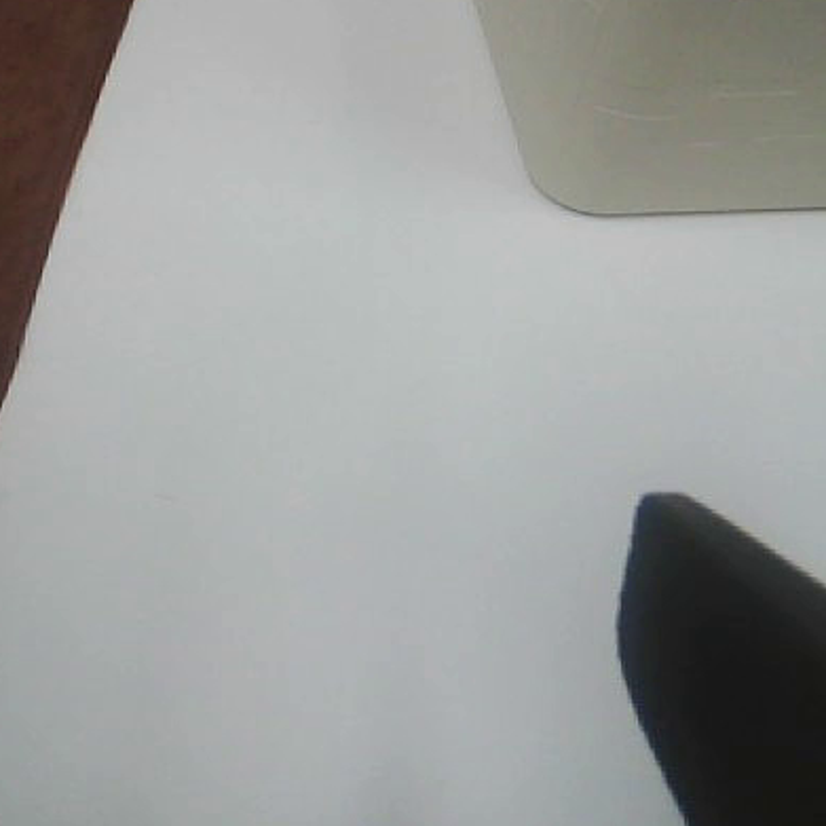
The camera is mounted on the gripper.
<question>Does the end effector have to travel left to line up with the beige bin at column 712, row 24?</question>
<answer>no</answer>
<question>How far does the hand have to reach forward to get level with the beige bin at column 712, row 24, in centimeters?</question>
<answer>28.3 cm</answer>
